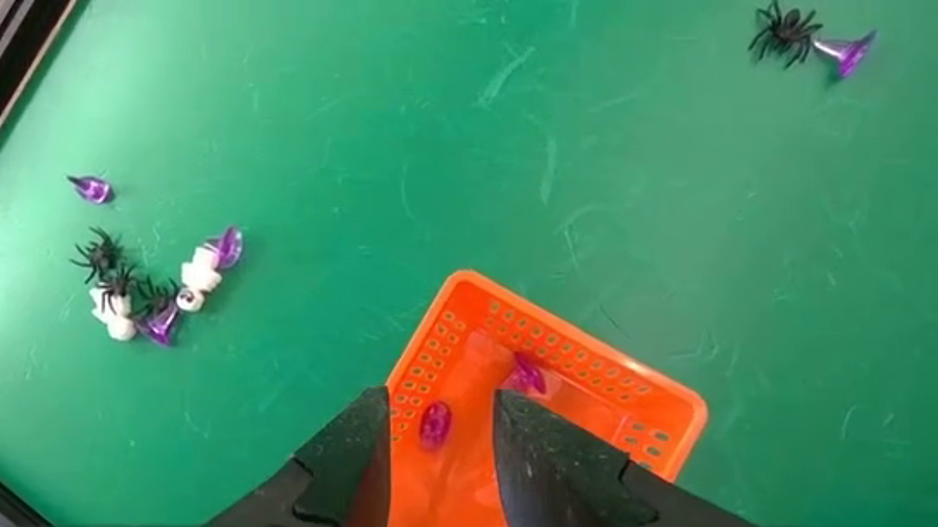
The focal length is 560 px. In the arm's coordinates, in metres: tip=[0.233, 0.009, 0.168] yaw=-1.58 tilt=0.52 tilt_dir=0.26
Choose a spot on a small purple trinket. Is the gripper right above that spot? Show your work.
Small purple trinket: pixel (434, 424)
Going straight down, the gripper lands at: (467, 405)
Error right in the picture ≈ -0.016 m
Error up in the picture ≈ -0.009 m
Picture right, in the arm's axes = (cos(yaw), sin(yaw)) = (cos(-1.58), sin(-1.58)) = (-0.009, -1.000)
Picture up, in the arm's axes = (-sin(yaw), cos(yaw)) = (1.000, -0.009)
Move = error right × picture right + error up × picture up = -0.016 × (-0.009, -1.000) + (-0.009) × (1.000, -0.009) = (-0.009, 0.016) m
Target = tip + move = (0.233, 0.009) + (-0.009, 0.016) = (0.224, 0.025) m
Distance to move = √((-0.009)² + 0.016²) = 0.018 m
Lined up (within 0.02 m)? 0.018 < 0.02, so yes
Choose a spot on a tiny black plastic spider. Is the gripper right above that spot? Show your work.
Tiny black plastic spider: pixel (787, 33)
Going straight down, the gripper lands at: (467, 405)
Error right in the picture ≈ 0.162 m
Error up in the picture ≈ 0.182 m
Picture right, in the arm's axes = (cos(yaw), sin(yaw)) = (cos(-1.58), sin(-1.58)) = (-0.009, -1.000)
Picture up, in the arm's axes = (-sin(yaw), cos(yaw)) = (1.000, -0.009)
Move = error right × picture right + error up × picture up = 0.162 × (-0.009, -1.000) + 0.182 × (1.000, -0.009) = (0.181, -0.164) m
Target = tip + move = (0.233, 0.009) + (0.181, -0.164) = (0.414, -0.155) m
Distance to move = √(0.181² + (-0.164)²) = 0.244 m
Lined up (within 0.02 m)? 0.244 ≥ 0.02, so no
